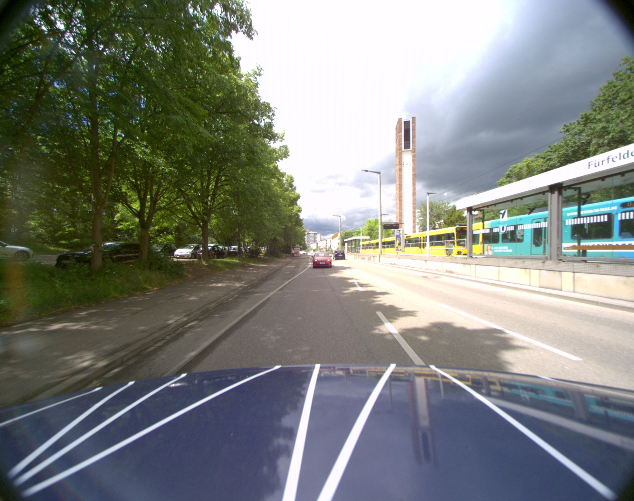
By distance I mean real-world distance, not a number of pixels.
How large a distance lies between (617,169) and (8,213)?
15242 mm

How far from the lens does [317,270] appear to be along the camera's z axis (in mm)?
18070

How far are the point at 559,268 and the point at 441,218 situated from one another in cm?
3350

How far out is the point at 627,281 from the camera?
16.8 feet

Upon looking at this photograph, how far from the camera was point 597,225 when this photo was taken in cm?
574

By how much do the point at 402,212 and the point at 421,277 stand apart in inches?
1958

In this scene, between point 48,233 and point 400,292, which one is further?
point 48,233

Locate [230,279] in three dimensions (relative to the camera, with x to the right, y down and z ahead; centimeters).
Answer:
(-477, 146, 1216)

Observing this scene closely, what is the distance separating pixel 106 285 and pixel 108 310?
226cm

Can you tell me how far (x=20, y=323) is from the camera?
4.58 metres

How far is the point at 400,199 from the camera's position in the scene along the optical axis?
189ft

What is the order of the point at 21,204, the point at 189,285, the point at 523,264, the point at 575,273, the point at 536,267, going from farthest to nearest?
the point at 21,204 → the point at 189,285 → the point at 523,264 → the point at 536,267 → the point at 575,273

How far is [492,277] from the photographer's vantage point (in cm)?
887

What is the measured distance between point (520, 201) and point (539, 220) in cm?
686

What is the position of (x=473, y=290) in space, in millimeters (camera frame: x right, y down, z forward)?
(5689, 1364, 8169)

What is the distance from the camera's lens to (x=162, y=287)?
28.6ft

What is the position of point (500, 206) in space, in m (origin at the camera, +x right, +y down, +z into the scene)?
(7.15, -1.81, 8.72)

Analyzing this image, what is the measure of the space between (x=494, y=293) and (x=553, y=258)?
183 cm

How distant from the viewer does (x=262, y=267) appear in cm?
2017

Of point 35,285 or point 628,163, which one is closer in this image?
point 628,163

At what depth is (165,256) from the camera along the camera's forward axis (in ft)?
35.0

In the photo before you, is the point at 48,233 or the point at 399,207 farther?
the point at 399,207

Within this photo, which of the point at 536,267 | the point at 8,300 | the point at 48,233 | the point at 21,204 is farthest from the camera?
the point at 48,233
